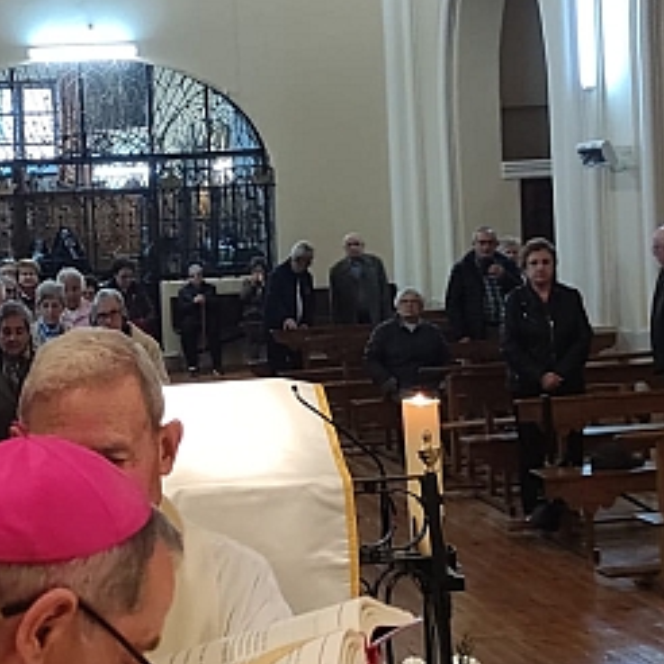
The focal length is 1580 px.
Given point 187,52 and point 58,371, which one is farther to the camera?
point 187,52

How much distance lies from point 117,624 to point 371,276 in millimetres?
12485

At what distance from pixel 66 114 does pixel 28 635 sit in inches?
625

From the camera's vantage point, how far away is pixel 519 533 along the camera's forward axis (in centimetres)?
813

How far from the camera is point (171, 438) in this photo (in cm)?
238

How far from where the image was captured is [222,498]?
308cm

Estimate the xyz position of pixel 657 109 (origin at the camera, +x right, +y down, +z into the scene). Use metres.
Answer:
(2.37, -1.64, 11.80)

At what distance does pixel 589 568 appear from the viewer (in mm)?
7315

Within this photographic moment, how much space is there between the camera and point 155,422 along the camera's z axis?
232 cm

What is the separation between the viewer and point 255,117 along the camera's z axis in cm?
1723

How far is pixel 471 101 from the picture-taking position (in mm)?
16496

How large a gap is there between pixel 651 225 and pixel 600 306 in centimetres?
103

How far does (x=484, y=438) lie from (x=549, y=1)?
5534 millimetres

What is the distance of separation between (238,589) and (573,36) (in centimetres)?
1099

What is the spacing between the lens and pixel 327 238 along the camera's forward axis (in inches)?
691

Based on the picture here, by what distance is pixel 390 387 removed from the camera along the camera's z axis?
9.26 metres

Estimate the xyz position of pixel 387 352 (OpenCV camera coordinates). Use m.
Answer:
(0.32, 0.12, 9.42)

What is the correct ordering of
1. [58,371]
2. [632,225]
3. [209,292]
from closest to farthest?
1. [58,371]
2. [632,225]
3. [209,292]

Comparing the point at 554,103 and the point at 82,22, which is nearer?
the point at 554,103

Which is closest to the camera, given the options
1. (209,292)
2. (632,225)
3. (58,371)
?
(58,371)

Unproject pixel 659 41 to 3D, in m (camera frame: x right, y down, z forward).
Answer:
(2.38, -2.12, 11.71)

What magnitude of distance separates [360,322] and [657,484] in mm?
7085

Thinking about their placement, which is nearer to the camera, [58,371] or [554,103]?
[58,371]
